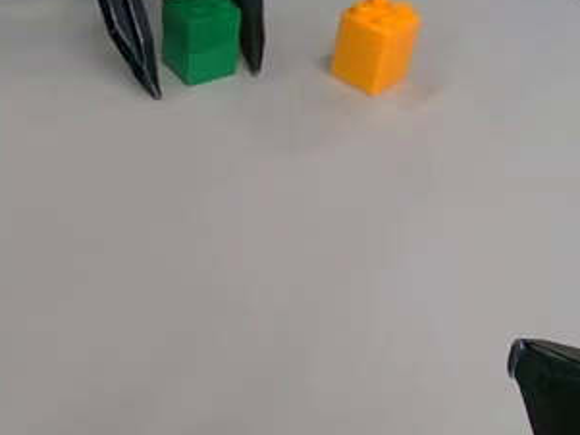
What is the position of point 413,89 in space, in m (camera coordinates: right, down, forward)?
(0.066, -0.069, 0.438)

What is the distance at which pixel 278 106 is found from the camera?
16.05 inches

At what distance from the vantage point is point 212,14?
1.306 ft

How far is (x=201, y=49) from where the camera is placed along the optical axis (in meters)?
0.402

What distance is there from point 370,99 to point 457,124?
0.047m

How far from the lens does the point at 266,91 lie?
418 millimetres

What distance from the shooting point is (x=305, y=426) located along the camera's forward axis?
252mm

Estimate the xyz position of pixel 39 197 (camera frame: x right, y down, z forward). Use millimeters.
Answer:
(-110, -9, 328)

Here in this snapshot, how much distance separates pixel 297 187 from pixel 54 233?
0.368ft

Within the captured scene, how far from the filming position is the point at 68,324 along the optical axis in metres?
0.274

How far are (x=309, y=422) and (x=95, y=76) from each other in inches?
9.45

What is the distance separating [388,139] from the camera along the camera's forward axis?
1.300 feet

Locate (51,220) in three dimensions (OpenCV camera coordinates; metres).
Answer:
(-0.101, 0.001, 0.318)

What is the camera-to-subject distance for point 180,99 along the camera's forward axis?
15.82 inches

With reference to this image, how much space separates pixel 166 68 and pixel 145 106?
0.039m

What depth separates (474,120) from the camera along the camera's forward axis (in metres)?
0.421

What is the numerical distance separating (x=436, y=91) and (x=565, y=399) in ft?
1.194
